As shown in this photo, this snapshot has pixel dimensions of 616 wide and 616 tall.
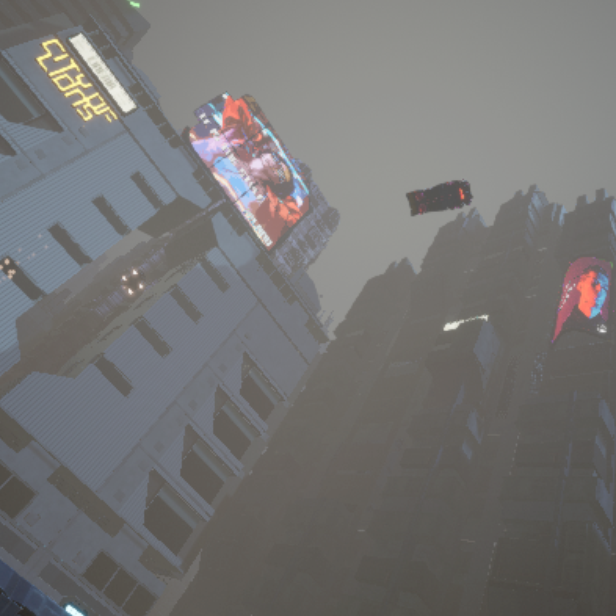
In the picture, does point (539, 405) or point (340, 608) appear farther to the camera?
point (539, 405)

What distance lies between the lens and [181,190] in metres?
62.0

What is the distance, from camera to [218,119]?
2715 inches

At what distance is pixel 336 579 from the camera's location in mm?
48490

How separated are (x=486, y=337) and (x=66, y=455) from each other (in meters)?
45.2

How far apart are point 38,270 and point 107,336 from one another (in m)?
13.0

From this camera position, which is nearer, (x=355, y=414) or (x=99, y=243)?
(x=99, y=243)

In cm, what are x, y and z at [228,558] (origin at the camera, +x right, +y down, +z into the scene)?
(-890, 2795, 5566)

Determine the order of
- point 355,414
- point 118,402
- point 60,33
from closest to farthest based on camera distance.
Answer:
point 118,402, point 60,33, point 355,414

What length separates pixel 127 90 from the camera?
59784 millimetres

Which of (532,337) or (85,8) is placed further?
(85,8)

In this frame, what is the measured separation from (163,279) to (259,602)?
4040 centimetres

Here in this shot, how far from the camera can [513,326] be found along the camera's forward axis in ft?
207

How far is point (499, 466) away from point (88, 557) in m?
39.0

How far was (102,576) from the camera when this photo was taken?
46011 mm

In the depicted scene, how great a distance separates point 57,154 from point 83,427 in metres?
27.8

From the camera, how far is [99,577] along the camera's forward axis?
150ft

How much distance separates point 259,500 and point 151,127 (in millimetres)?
46811

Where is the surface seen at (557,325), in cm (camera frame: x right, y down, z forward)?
(2832, 198, 5685)

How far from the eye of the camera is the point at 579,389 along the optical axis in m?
48.6

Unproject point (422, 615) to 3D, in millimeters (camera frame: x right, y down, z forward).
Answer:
(8959, 24076, 39042)

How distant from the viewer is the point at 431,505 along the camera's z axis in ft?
146

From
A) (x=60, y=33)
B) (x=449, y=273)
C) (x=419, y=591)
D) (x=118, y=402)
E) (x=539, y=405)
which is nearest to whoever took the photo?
(x=419, y=591)
